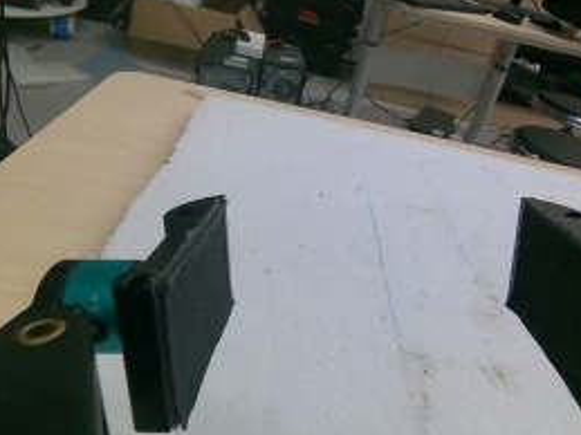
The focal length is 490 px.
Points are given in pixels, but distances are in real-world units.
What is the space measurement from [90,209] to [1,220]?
0.044 m

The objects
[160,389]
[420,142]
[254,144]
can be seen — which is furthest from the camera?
[420,142]

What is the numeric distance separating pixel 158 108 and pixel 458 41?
7.800 ft

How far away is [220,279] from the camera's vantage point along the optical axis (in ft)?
0.326

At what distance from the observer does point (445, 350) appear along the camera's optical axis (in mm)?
223

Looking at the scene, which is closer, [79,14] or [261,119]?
[261,119]

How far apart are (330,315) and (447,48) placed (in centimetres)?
254.2

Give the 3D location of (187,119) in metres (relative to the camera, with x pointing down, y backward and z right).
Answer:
(-0.083, -0.422, -0.087)

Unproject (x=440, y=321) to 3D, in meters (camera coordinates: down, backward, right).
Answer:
(0.052, -0.239, 0.075)

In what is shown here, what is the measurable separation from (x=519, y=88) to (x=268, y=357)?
255.6 centimetres

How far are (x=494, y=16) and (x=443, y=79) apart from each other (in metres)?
0.433

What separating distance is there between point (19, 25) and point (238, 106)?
2.499 metres

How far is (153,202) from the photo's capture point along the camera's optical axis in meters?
0.281

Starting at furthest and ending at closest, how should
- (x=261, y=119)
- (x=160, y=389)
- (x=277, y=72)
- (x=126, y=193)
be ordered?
1. (x=277, y=72)
2. (x=261, y=119)
3. (x=126, y=193)
4. (x=160, y=389)

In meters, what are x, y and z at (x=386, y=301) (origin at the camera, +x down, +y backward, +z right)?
(0.043, -0.245, 0.049)

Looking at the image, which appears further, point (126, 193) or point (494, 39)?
point (494, 39)

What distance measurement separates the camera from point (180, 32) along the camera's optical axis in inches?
95.90

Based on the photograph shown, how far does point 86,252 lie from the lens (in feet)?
0.856

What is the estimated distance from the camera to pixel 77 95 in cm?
194.4

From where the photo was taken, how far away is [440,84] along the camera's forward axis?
201.2 cm

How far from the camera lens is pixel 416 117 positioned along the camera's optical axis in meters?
2.460

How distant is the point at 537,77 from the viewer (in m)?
2.489
